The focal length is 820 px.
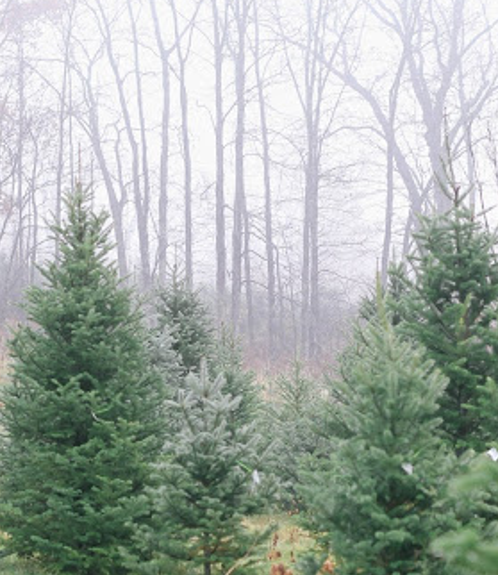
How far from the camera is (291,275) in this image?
34.4 meters

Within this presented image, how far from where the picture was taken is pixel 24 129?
32299mm

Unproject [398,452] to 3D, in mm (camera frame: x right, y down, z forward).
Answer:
(1041, 1146, 5606)

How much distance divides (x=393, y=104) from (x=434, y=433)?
83.8 feet

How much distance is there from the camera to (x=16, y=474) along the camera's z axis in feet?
27.7

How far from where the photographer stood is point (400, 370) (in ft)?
19.1

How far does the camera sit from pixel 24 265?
33365 mm

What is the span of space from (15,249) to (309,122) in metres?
12.2

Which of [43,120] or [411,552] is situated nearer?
[411,552]

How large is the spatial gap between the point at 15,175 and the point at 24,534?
1065 inches

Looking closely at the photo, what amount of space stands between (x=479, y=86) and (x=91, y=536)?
27.7 metres

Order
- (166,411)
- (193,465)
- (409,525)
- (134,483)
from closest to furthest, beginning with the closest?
(409,525)
(193,465)
(134,483)
(166,411)

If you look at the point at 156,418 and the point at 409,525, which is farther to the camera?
the point at 156,418

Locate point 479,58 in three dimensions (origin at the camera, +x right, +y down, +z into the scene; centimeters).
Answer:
(880, -869, 3201)

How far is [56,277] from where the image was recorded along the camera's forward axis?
9103mm

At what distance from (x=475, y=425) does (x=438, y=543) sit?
587 centimetres

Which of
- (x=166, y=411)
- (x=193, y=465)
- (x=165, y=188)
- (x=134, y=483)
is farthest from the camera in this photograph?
(x=165, y=188)

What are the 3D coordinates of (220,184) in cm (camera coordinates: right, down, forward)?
(-97, -351, 2905)

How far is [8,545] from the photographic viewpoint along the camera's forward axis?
27.6 ft

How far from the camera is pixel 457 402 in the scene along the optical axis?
774 centimetres

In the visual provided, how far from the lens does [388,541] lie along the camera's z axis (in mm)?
5231

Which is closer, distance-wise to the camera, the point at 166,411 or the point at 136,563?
the point at 136,563

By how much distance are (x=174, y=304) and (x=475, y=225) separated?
24.9 ft
